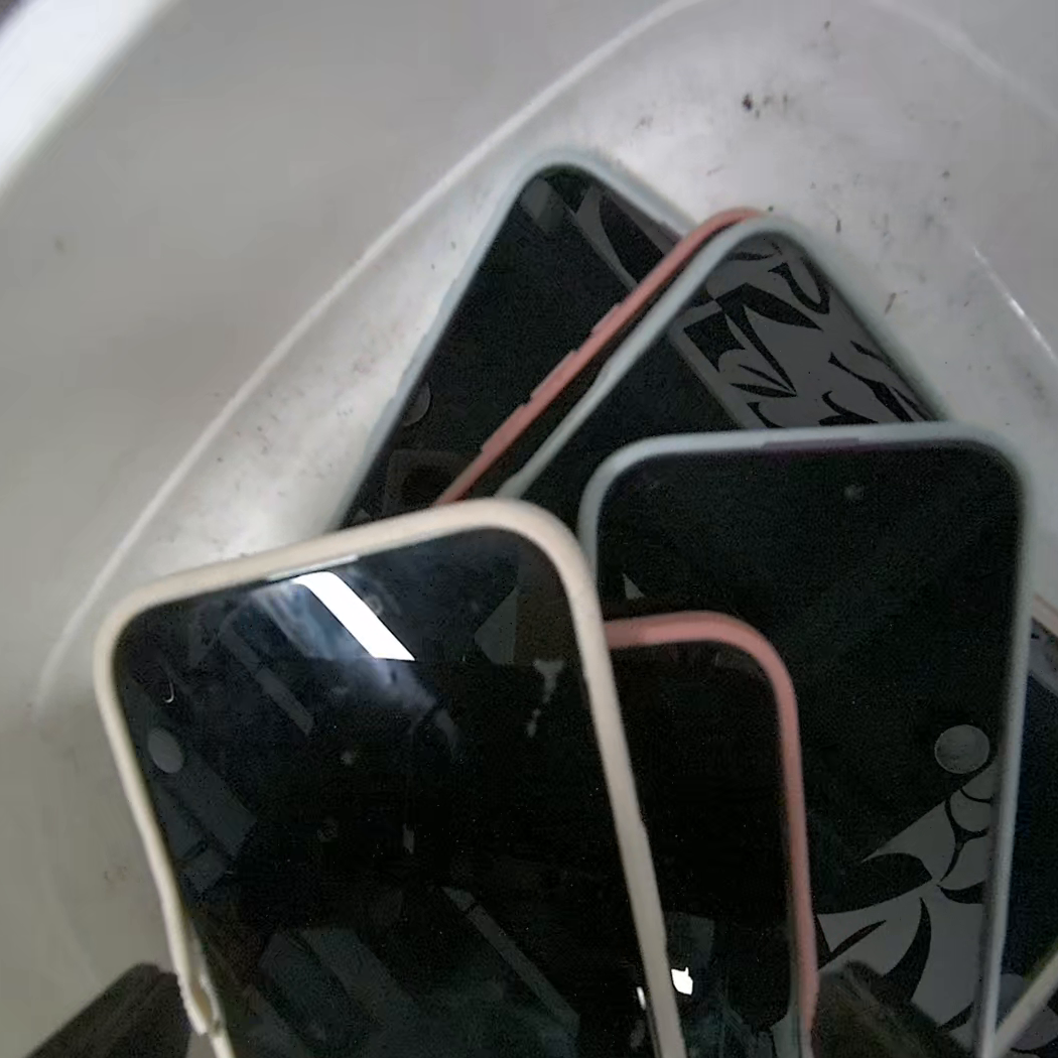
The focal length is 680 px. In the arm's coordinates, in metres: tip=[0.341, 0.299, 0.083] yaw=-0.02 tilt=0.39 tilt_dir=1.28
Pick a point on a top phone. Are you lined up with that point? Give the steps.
Top phone: pixel (583, 233)
Going straight down, the gripper lands at: (503, 840)
Offset right in the picture: about 0.014 m
Offset up in the picture: about 0.113 m
Picture right, in the arm's axes = (cos(yaw), sin(yaw)) = (cos(-0.02), sin(-0.02)) = (1.000, -0.020)
Picture up, in the arm's axes = (-sin(yaw), cos(yaw)) = (0.020, 1.000)
Move = offset right * picture right + offset up * picture up = 0.014 * (1.000, -0.020) + 0.113 * (0.020, 1.000) = (0.016, 0.113) m
New position = tip + move = (0.341, 0.299) + (0.016, 0.113) = (0.357, 0.412) m
Distance to move = sqrt(0.016^2 + 0.113^2) = 0.114 m
Lined up (within 0.02 m)? 0.114 >= 0.02, so no
